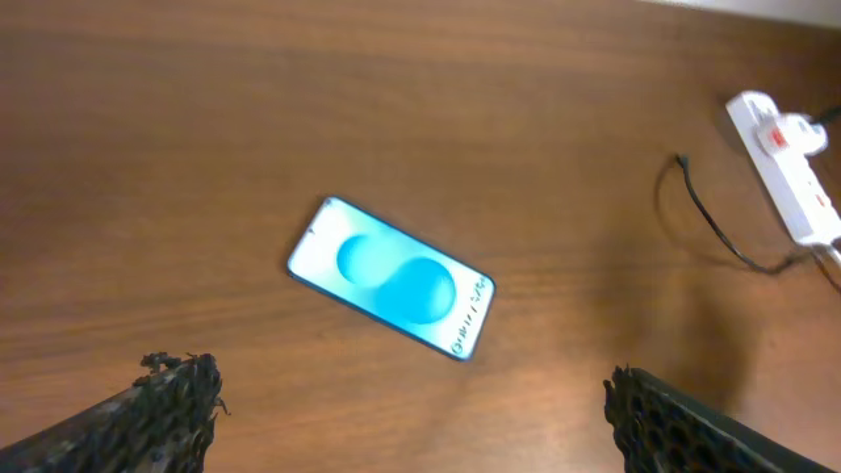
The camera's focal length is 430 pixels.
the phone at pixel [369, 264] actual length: 15.8 cm
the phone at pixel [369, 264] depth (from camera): 33.6 cm
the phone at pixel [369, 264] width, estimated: 7.3 cm
